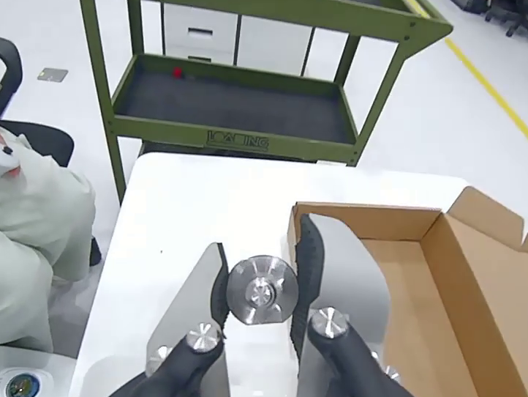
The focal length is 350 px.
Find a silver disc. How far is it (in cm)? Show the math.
Position in the image: (262, 297)
Opposite edges: (226, 292), (297, 287)
Size in pixels = sqrt((297 - 226)^2 + (292 - 287)^2) = 71 px
True size ≈ 2.2 cm
Depth = focal length * true size / size in pixels = 350 * 2.2 / 71 = 10.8 cm
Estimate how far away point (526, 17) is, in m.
3.33
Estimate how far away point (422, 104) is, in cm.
204.8
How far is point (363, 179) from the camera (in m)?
0.61
